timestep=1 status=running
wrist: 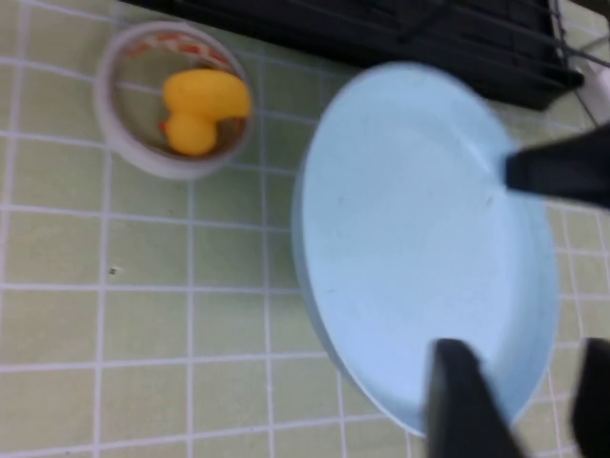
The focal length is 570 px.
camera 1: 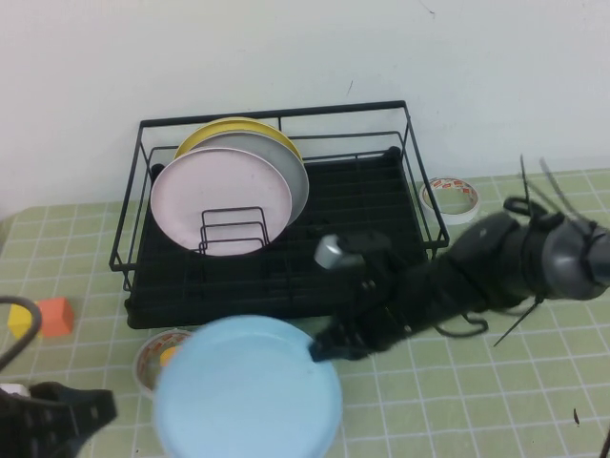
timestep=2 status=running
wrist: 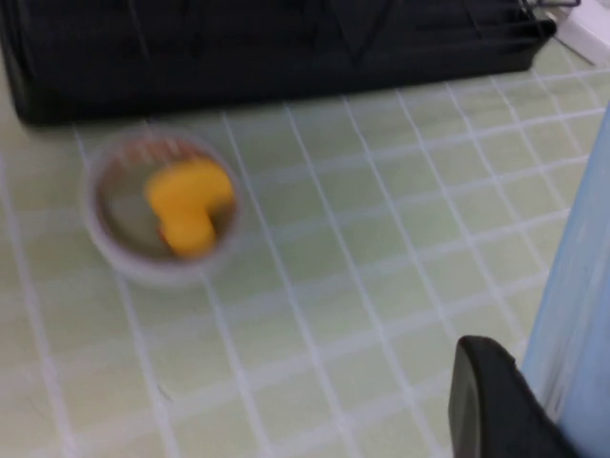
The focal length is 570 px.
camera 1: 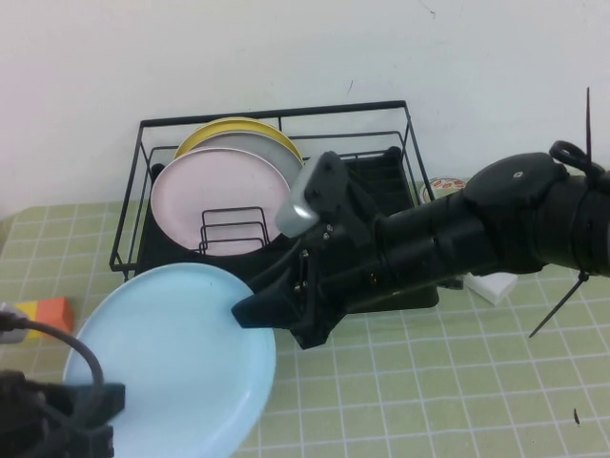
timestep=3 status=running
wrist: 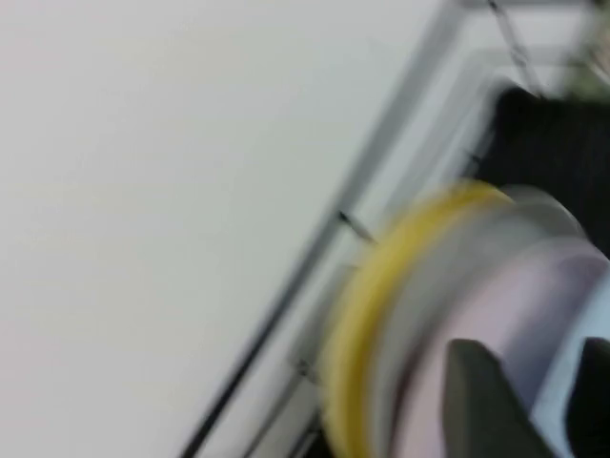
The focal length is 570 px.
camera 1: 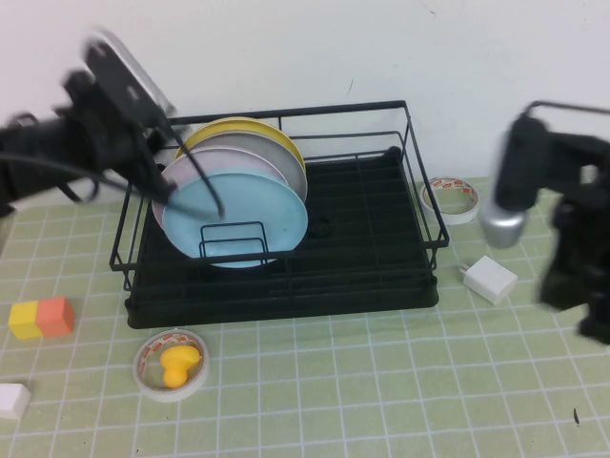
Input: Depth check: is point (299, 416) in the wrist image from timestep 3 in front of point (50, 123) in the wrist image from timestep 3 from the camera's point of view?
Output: Nope
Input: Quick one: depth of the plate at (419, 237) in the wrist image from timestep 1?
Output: About 12.5 inches
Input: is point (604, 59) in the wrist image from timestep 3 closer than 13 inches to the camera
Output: Nope
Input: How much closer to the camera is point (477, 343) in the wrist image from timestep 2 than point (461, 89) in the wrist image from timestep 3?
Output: 13.9 inches
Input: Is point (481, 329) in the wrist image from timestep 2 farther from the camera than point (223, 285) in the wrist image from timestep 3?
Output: Yep
